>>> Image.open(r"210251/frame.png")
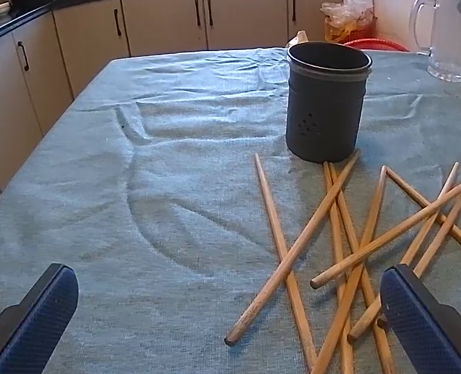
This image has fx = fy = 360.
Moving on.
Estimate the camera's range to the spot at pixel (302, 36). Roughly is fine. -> Depth: 895 mm.
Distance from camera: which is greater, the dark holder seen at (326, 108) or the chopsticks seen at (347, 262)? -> It would be the dark holder.
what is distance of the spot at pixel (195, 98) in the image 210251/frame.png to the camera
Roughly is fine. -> I'd say 474 mm.
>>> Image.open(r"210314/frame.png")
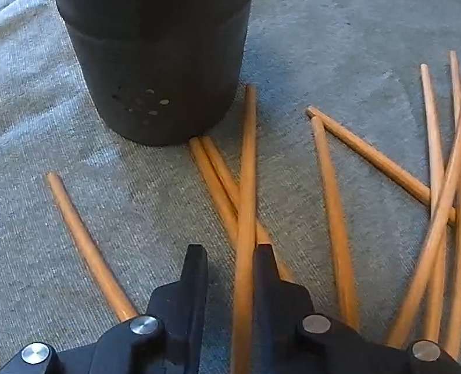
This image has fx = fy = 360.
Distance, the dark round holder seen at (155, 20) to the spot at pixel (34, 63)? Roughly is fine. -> Around 130 mm.
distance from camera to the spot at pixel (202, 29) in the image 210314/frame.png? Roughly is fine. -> Close to 105 mm.
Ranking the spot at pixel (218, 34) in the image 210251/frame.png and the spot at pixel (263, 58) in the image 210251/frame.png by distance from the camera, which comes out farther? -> The spot at pixel (218, 34) in the image 210251/frame.png is the more distant one.
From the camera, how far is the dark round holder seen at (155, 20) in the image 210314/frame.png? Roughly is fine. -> That's 94 mm.
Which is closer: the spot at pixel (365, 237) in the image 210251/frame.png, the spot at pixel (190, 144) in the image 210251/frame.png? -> The closer one is the spot at pixel (365, 237) in the image 210251/frame.png.
